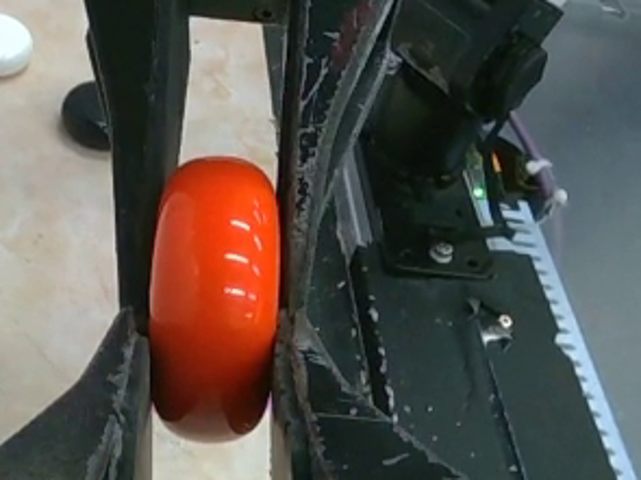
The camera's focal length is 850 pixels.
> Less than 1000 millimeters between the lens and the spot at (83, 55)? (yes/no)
Yes.
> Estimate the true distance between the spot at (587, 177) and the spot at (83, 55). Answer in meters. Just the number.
0.357
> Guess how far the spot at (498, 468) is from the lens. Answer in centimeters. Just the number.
42.8
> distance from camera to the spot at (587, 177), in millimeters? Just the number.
619
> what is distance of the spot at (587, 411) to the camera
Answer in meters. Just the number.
0.467
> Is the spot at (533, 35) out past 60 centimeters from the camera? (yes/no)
No.
